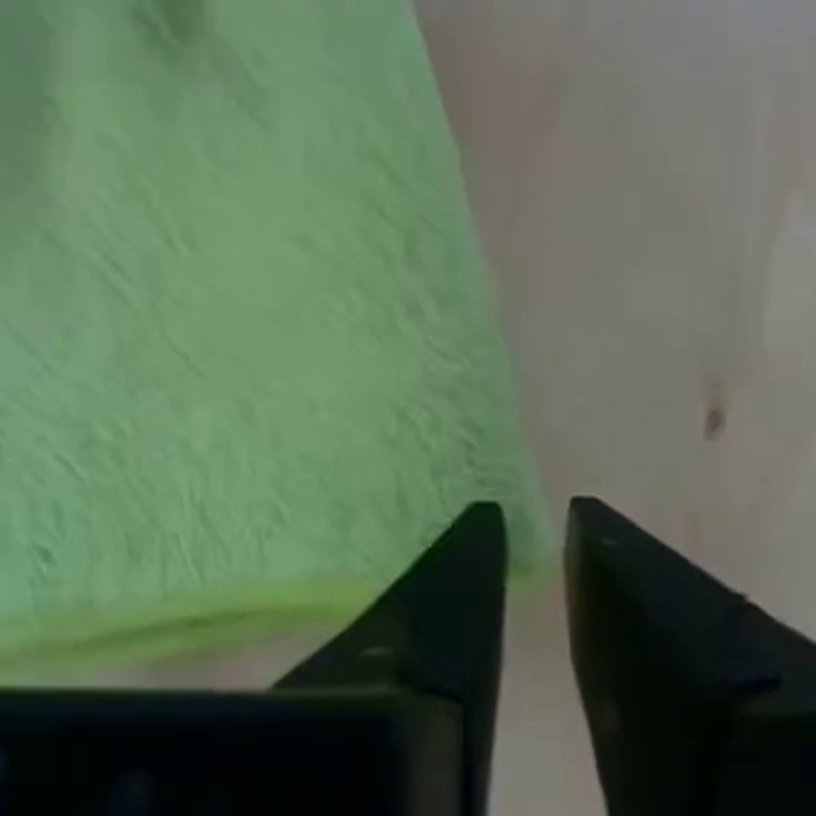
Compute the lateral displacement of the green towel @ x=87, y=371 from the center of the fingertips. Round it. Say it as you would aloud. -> Left seven centimetres.
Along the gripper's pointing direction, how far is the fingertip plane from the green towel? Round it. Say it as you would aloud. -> Four centimetres.
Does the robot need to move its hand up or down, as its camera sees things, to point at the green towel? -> Up.
